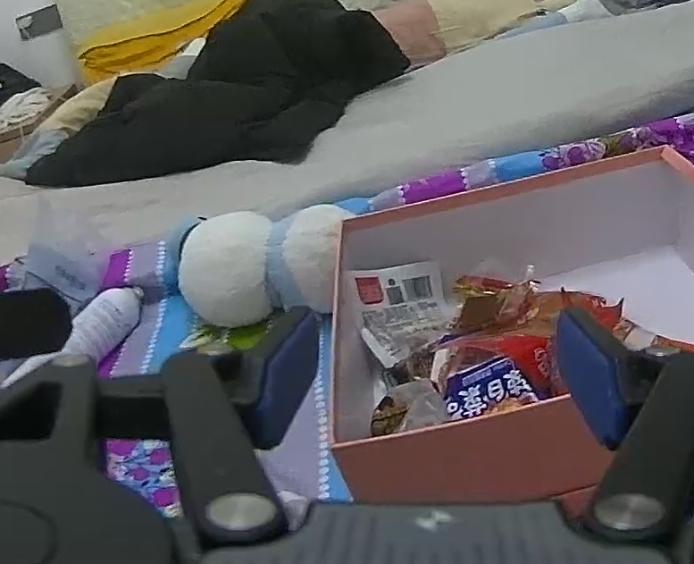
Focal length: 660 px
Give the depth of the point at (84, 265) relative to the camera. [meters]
0.767 m.

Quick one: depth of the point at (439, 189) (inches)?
31.5 in.

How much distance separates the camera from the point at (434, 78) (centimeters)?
112.6 cm.

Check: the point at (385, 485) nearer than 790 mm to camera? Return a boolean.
True

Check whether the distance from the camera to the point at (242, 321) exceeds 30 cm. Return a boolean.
True

